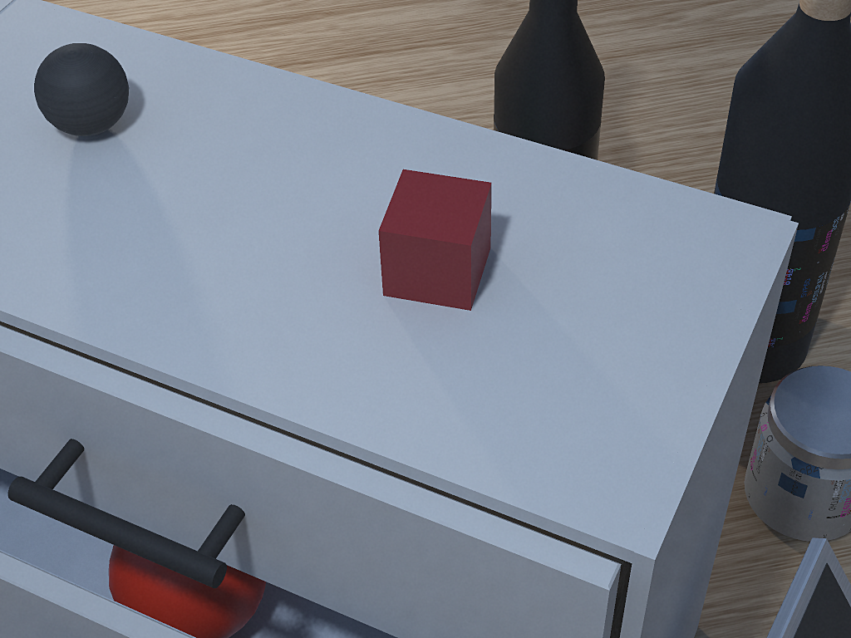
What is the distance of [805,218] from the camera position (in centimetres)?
85.4

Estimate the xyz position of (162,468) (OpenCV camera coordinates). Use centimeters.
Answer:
(-11.1, 6.3, 56.8)

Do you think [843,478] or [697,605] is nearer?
[697,605]

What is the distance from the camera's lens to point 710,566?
2.516 feet

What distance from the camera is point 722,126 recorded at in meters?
1.17

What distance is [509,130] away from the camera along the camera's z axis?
0.93 metres

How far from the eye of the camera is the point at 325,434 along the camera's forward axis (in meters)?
0.51

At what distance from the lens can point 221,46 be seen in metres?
1.27

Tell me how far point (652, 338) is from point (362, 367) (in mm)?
117

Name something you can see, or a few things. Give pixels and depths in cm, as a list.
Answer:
- ball (81, 89): 60.4 cm

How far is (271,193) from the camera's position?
60.5 centimetres

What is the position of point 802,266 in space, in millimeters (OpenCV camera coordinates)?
(249, -35, 888)

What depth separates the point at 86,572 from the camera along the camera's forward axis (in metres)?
0.74

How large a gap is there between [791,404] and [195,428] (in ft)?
1.47

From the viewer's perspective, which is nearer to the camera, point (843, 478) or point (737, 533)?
point (843, 478)

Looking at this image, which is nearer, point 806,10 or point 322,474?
point 322,474

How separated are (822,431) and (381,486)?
0.41 m

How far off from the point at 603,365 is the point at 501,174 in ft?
0.40
